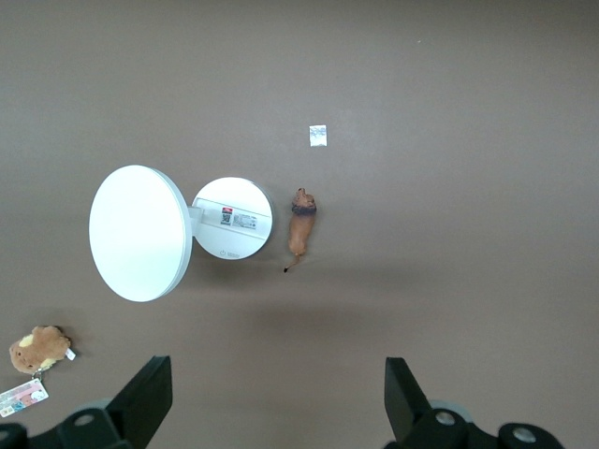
Please report the distance between the lens and the tag @ 22,397. A rough figure will do. Say it as you would aloud. five hundred eighty-two millimetres
How far does the surface at 546,142 lie from the point of view of this shot? A rough figure will do. Say it as you would aloud. five hundred seventeen millimetres
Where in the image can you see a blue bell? not in this picture
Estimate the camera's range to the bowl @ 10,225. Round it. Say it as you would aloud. not found
What's the range from the camera to the surface at 167,228? A rough figure will do. Say it as you would aloud. two hundred ninety-six millimetres
